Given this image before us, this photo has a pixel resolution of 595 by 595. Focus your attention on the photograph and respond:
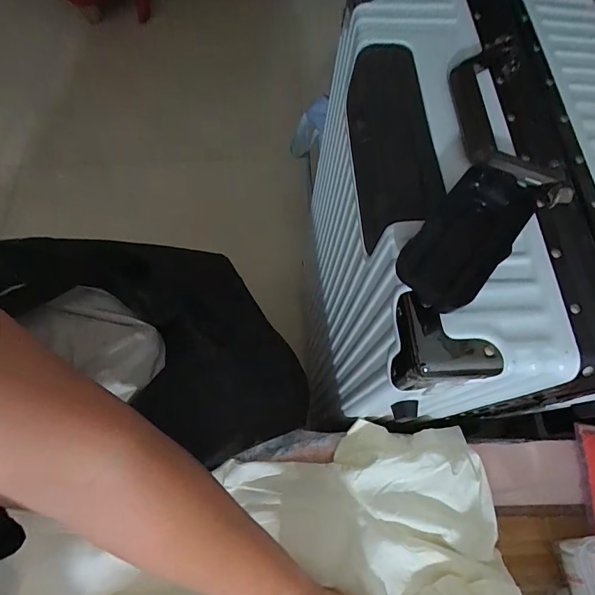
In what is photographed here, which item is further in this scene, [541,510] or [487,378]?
[541,510]

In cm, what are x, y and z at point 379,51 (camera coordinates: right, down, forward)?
(7.4, -22.3, 36.8)

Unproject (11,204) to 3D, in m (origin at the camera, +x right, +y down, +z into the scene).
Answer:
(-0.749, -0.242, 1.063)

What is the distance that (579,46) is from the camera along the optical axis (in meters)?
0.384

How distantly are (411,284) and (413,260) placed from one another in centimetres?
1.6

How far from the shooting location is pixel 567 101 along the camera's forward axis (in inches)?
13.66

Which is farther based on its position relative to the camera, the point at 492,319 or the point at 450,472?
the point at 450,472

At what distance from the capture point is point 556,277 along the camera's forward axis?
279 millimetres

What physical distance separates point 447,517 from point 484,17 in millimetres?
487

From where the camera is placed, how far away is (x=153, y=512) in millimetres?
245

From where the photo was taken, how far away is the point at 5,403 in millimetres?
193

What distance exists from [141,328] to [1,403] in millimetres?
231

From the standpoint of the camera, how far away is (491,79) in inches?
13.79

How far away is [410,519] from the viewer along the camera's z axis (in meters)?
0.408

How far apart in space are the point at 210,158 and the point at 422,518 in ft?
2.740

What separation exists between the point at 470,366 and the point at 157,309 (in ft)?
1.038

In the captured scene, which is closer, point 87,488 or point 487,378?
point 87,488

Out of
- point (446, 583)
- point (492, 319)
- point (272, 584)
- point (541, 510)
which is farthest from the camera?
point (541, 510)

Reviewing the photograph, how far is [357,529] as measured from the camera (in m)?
0.395

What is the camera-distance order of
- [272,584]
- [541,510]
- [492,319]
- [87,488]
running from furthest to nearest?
1. [541,510]
2. [272,584]
3. [492,319]
4. [87,488]

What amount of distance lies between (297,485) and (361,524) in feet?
0.253

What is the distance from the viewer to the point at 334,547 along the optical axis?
1.276ft

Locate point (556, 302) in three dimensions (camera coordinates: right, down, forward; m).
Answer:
(0.174, 0.003, 0.273)
